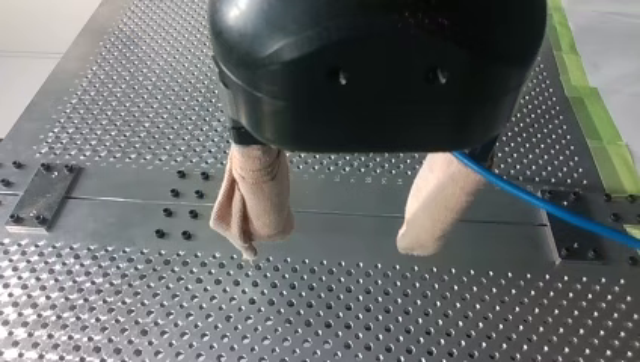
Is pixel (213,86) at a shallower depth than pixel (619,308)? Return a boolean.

False

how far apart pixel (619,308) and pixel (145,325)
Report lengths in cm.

48.2 cm

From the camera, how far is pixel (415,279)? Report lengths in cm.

49.1 cm

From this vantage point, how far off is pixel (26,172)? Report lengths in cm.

58.0 cm

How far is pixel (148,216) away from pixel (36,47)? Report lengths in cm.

148.4 cm

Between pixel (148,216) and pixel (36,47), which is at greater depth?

Pixel (36,47)

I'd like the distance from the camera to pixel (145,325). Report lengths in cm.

45.8 cm

